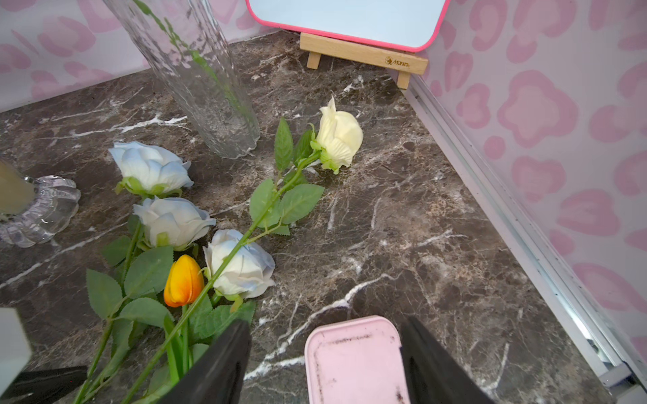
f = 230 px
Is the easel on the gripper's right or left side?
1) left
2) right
2
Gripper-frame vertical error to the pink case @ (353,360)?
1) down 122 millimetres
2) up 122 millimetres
1
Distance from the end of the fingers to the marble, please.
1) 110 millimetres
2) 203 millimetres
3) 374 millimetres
2
